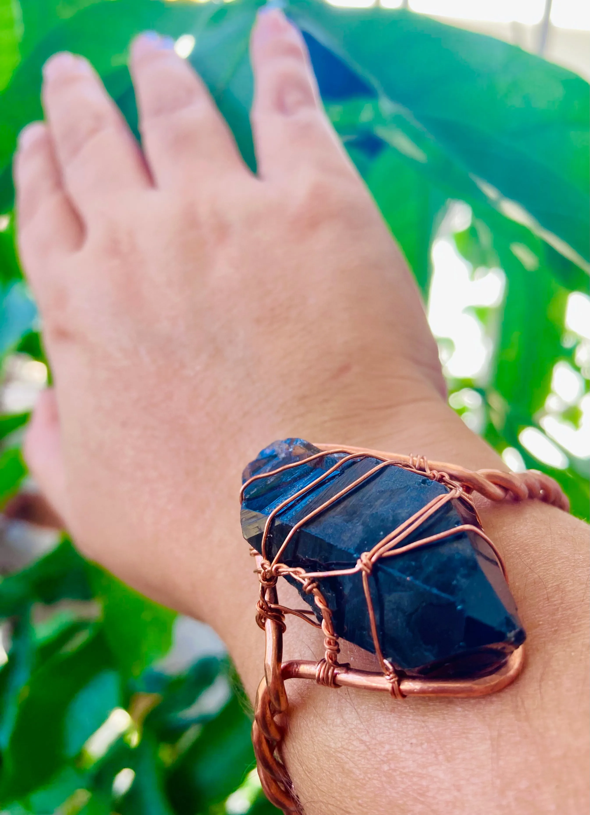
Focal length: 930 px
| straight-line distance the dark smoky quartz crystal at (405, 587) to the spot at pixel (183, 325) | 8.7cm. |
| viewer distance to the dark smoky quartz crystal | 13.3cm. |
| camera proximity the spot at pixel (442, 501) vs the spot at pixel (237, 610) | The spot at pixel (442, 501). |
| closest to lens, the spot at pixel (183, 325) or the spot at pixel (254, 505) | The spot at pixel (254, 505). |
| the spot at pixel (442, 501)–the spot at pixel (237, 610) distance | 5.2cm. |
